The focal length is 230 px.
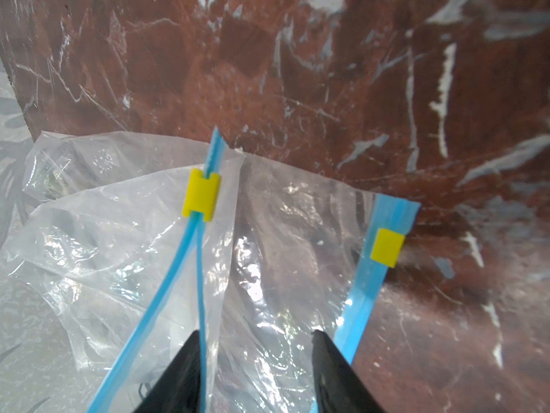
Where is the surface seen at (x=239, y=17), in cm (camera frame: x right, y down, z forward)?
(-1.7, -8.4, 10.9)

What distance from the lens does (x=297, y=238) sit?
0.421 feet

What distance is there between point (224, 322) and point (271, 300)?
0.066 meters

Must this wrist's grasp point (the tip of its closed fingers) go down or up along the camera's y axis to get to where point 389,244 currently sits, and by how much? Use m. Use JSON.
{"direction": "up", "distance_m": 0.037}

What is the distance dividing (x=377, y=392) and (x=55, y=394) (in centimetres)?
66.8

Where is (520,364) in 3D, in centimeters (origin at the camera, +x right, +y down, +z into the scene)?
(8.8, 5.3, 9.1)

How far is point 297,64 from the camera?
4.01 inches

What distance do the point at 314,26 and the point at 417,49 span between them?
0.127ft

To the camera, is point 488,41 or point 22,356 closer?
point 488,41

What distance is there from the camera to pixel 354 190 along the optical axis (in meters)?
0.104

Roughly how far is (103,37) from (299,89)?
180 mm

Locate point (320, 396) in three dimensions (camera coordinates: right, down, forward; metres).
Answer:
(0.016, 0.065, 0.086)

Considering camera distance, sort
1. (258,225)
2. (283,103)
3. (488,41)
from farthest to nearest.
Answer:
(258,225) → (283,103) → (488,41)

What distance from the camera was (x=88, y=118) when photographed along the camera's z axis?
0.229 meters

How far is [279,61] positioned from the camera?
0.346 feet

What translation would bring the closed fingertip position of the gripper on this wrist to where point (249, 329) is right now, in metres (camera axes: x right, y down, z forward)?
(-0.014, 0.037, 0.083)

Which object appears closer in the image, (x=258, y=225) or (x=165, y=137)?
(x=258, y=225)

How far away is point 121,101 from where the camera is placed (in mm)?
186

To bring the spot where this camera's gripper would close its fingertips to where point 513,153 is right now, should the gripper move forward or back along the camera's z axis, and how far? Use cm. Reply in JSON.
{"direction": "back", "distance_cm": 1.8}

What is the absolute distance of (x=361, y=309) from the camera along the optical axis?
0.119 meters

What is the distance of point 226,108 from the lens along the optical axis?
0.423ft

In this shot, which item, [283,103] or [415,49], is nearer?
[415,49]

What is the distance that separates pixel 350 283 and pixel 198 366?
77 millimetres

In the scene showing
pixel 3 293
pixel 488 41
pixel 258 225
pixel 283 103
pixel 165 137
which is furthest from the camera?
pixel 3 293

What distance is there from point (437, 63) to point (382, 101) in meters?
0.017

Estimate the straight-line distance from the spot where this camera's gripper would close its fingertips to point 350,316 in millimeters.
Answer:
55

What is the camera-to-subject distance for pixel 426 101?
83 mm
